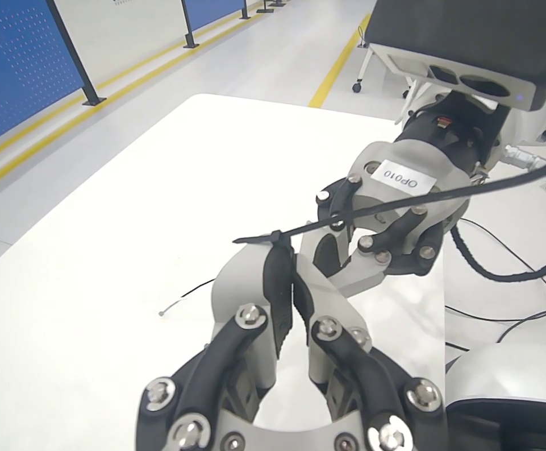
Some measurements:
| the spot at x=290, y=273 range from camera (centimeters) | 10.8 |
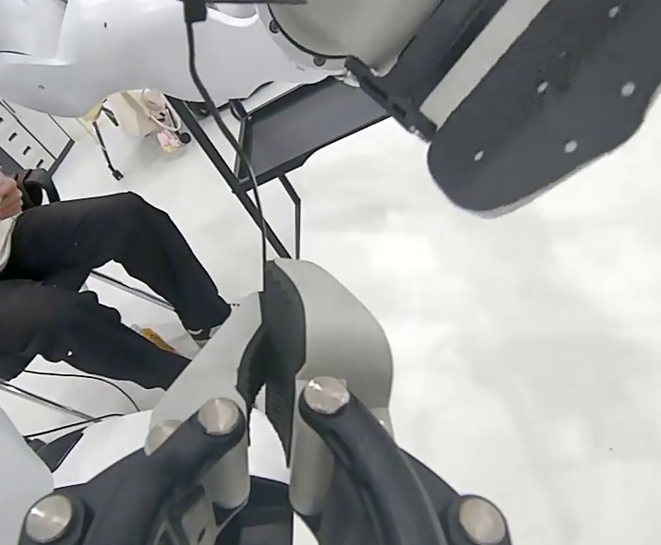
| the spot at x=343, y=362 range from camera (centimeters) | 8.5 |
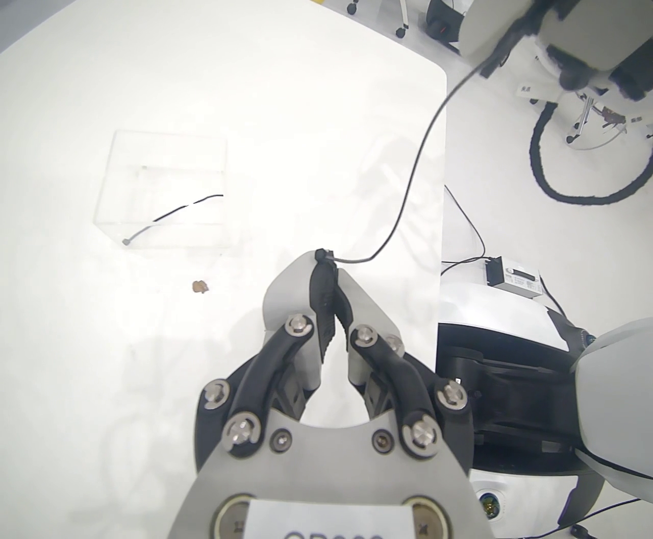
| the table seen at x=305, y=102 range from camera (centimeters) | 32.7 |
